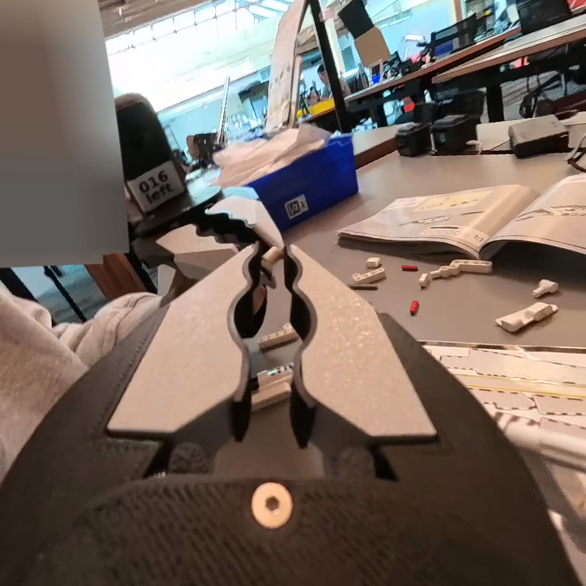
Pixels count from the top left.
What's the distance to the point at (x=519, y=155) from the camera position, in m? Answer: 0.488
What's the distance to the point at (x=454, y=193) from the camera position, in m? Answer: 0.420
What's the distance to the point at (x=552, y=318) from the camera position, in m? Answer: 0.234
